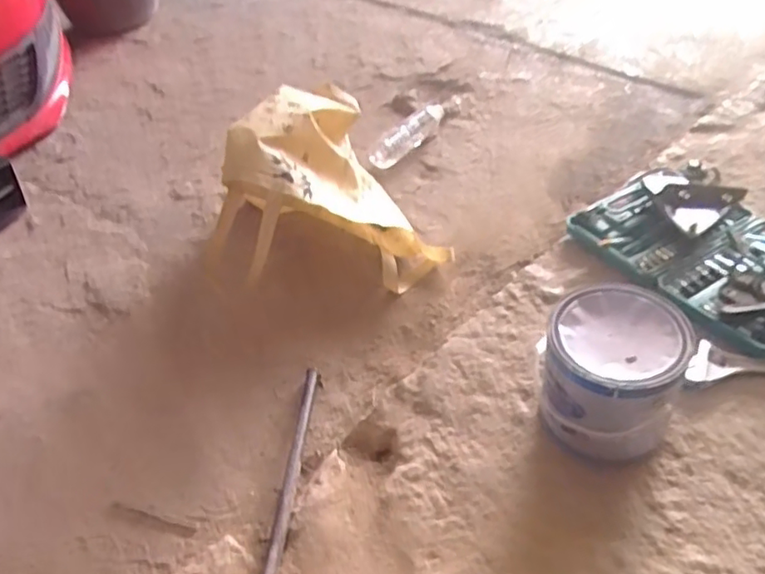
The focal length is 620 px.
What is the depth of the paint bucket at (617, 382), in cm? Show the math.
Edge pixels: (617, 282), (617, 460)
Physical size: about 21.4 cm
Size in pixels = 460 - 282 = 178 px
Depth = focal length * physical size / size in pixels = 620 * 21.4 / 178 = 74.5 cm
